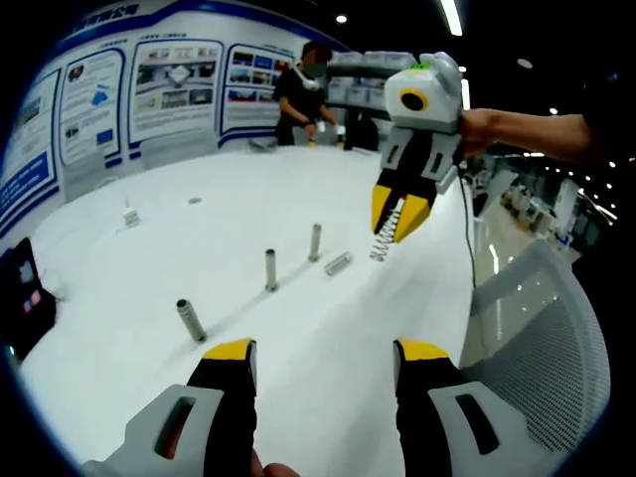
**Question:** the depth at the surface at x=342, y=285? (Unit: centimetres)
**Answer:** 28.1 centimetres

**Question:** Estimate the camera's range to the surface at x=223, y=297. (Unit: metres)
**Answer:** 0.233 metres

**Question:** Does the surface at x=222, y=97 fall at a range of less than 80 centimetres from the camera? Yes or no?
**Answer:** no

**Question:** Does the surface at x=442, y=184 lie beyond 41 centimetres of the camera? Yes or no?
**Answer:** no

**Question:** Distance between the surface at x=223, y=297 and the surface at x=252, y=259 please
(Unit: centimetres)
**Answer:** 8.2 centimetres

